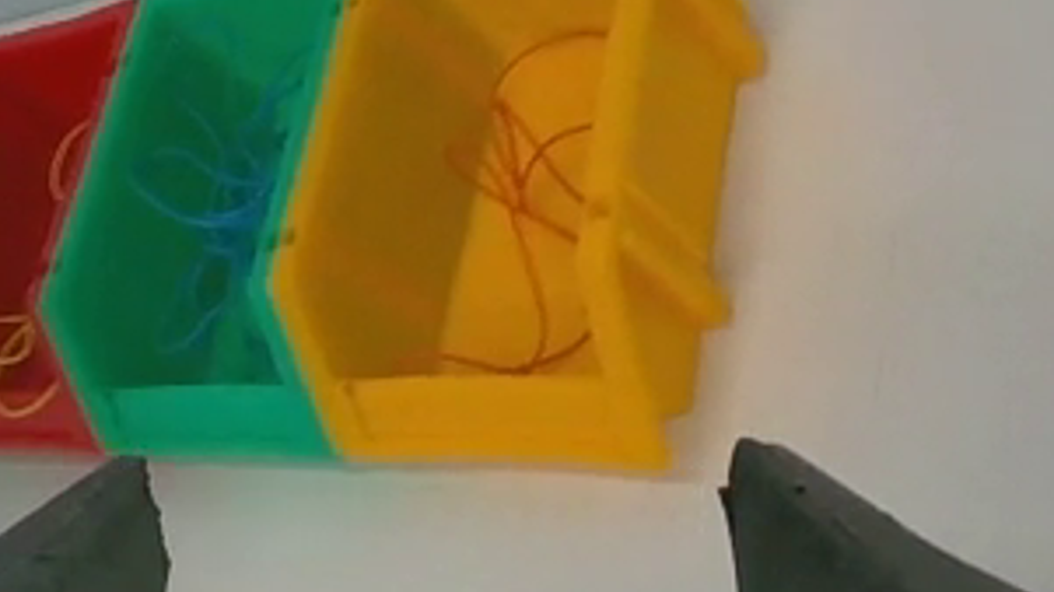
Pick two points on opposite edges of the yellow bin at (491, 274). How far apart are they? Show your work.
Actual size ≈ 12.8 cm
Edge pixels: (316, 125), (718, 181)
Size in the image = sqrt((718 - 316)^2 + (181 - 125)^2) = 406 px
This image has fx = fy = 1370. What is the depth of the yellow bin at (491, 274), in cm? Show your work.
Depth = focal length * actual size / size in the image = 1370 * 12.8 / 406 = 43.2 cm
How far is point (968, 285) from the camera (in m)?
0.374
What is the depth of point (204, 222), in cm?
53.9
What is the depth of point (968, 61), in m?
0.403
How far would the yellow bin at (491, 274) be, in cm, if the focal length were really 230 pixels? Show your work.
Depth = focal length * actual size / size in the image = 230 * 12.8 / 406 = 7.3 cm
